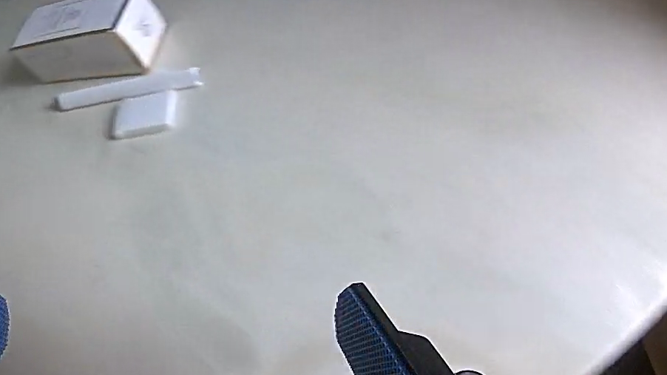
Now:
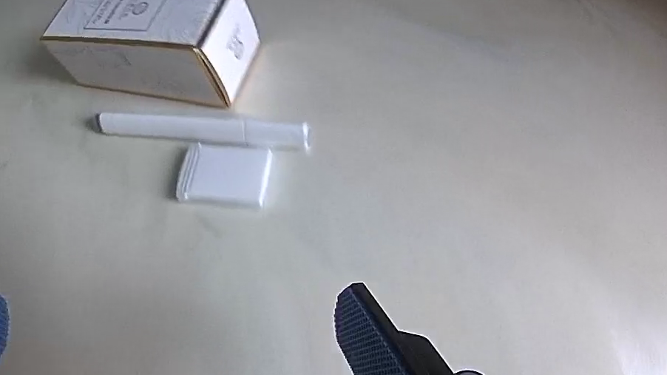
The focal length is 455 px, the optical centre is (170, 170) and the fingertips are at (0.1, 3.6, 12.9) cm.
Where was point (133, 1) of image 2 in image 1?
[70, 10]
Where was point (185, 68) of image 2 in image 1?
[108, 47]
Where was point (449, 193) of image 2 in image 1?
[307, 91]
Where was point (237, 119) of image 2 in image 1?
[149, 75]
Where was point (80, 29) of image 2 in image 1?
[36, 36]
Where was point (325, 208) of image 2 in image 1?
[215, 119]
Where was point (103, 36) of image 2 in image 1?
[52, 37]
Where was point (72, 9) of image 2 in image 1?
[30, 26]
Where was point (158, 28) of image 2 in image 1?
[86, 23]
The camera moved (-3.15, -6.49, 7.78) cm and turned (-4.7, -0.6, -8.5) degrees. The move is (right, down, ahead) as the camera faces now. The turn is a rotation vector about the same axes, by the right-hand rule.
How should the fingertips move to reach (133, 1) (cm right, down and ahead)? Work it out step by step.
In image 1: (70, 10)
Lens distortion: too large to triangulate
Depth ≈ 23.3 cm
Right of the camera ≈ -2.0 cm
Down from the camera ≈ -9.2 cm
Offset = (right, down, depth) - fingertips = (-2.0, -9.2, 23.3) - (0.1, 3.6, 12.9) = (-2.1, -12.8, 10.4) cm
Between the fingers? no
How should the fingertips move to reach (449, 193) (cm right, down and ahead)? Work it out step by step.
In image 1: (307, 91)
Lens distortion: too large to triangulate
Depth ≈ 16.7 cm
Right of the camera ≈ 11.8 cm
Down from the camera ≈ 1.0 cm
Offset = (right, down, depth) - fingertips = (11.8, 1.0, 16.7) - (0.1, 3.6, 12.9) = (11.7, -2.6, 3.8) cm
Between the fingers? no
